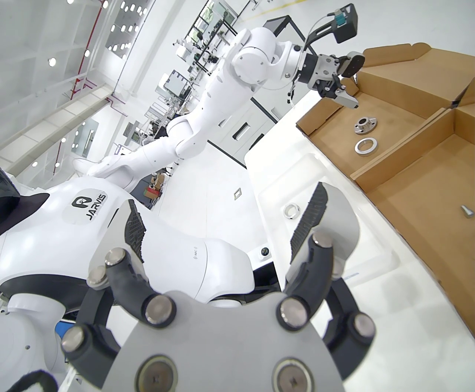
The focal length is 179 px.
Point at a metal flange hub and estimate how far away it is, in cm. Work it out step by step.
Pixel: (365, 125)
Endpoints: (355, 125), (376, 125)
Size in pixels = 376 - 355 = 21 px
Physical size ≈ 5.0 cm
Distance from the camera = focal length × physical size / size in pixels = 179 × 5.0 / 21 = 42.6 cm
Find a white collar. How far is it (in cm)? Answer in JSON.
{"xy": [291, 210], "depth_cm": 53.6}
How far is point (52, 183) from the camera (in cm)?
522.1
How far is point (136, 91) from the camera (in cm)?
528.1
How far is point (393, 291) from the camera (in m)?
0.281
